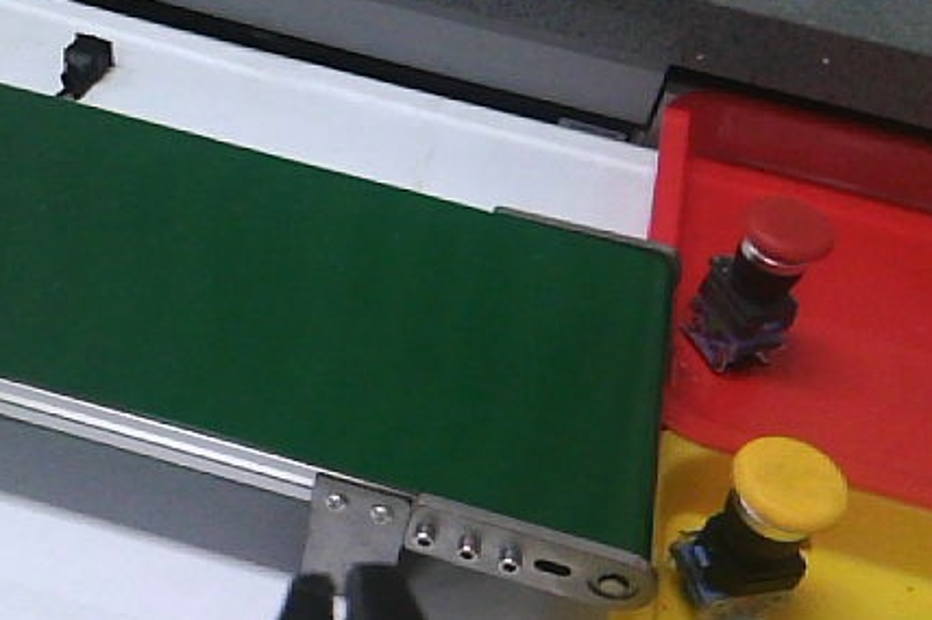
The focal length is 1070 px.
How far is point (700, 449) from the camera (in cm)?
42.1
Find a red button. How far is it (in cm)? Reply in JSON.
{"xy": [789, 229], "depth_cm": 44.0}
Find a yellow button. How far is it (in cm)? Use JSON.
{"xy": [793, 490], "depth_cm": 35.1}
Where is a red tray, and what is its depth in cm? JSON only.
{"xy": [909, 366], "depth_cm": 50.2}
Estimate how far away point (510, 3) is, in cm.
55.3
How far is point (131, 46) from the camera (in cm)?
61.8
